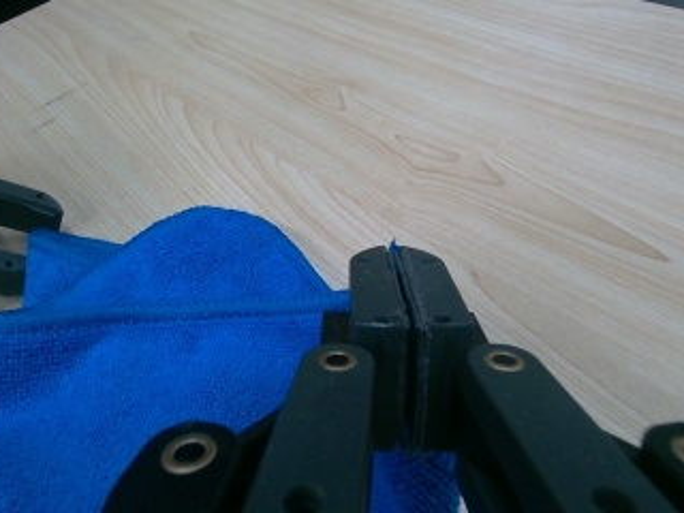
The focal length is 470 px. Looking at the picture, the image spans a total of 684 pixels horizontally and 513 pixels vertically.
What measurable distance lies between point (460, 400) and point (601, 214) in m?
0.16

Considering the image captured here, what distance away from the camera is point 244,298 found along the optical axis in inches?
7.20

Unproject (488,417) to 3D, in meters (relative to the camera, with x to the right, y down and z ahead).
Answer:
(0.020, 0.022, 0.063)

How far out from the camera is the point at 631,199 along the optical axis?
19.6cm

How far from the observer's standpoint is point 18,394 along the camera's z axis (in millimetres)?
167

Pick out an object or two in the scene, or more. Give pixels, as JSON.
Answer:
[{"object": "blue cloth", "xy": [146, 343]}]

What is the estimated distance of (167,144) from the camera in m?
0.26

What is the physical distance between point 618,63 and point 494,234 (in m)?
0.14

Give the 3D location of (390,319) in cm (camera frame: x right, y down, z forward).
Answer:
(0.9, 1.1, 8.3)

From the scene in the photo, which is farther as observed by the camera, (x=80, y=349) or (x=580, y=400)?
(x=80, y=349)

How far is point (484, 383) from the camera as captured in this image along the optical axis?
6.6 centimetres

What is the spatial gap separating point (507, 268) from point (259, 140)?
5.77 inches

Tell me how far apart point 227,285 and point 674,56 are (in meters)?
0.27

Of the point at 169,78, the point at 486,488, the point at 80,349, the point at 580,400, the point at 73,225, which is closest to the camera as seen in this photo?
the point at 486,488

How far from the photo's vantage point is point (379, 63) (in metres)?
0.28

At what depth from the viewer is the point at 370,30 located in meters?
0.30

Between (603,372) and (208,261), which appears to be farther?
(208,261)

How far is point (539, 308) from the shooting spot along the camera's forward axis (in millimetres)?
172
